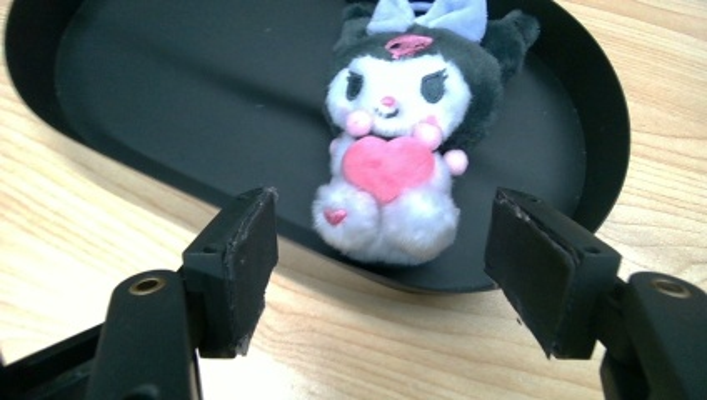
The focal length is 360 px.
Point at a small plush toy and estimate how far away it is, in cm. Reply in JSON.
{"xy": [426, 64], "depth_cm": 13.6}
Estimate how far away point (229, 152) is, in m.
0.184
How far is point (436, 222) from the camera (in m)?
0.117
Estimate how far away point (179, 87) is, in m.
0.196
